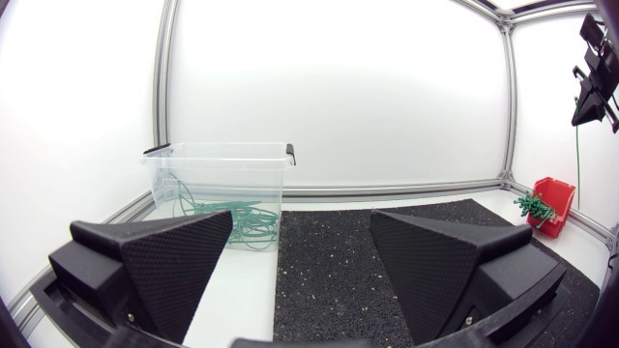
The surface at (255, 169) sits 32.5 cm from the camera.
The extra depth of the surface at (366, 230) over the surface at (228, 288) is 15.8 cm.
The distance between the lens and the surface at (338, 22) is 55.4 cm.
